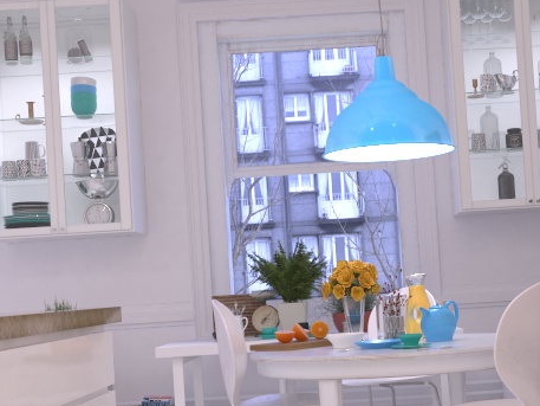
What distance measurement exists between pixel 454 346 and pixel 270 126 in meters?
3.00

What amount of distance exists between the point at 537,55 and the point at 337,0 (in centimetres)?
124

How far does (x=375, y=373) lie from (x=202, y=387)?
2.51 meters

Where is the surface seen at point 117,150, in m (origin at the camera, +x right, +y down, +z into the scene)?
(-0.83, -0.28, 5.88)

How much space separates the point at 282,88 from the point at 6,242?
1849mm

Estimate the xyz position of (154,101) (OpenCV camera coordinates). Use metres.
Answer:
(-0.68, -0.59, 6.30)

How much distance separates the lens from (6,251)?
20.6 ft

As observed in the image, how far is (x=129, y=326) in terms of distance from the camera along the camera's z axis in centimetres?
619

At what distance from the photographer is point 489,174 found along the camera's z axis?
5.72 m

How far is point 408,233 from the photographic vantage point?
20.2 feet

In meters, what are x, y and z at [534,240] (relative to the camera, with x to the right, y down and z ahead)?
(1.56, 0.22, 6.06)

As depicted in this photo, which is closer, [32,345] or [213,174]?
[32,345]

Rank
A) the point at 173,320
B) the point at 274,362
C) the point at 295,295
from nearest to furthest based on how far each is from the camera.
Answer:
the point at 274,362, the point at 295,295, the point at 173,320

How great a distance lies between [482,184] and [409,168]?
59 cm

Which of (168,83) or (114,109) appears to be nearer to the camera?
(114,109)

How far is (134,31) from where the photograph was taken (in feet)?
20.5

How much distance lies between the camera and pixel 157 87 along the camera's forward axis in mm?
6297

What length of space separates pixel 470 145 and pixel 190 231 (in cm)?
171

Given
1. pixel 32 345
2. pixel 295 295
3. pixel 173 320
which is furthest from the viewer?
pixel 173 320

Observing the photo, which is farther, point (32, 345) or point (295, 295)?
point (295, 295)

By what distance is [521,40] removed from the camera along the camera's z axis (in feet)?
18.9

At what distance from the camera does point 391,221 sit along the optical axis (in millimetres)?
9465

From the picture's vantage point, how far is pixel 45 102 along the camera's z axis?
234 inches
